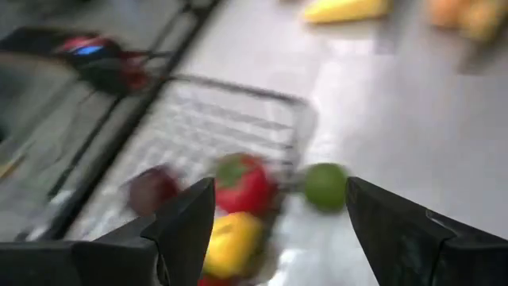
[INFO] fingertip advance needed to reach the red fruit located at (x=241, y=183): 11.8cm
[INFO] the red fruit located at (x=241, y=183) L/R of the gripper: Left
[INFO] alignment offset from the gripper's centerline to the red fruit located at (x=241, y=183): Left by 2.4cm; down by 6.0cm
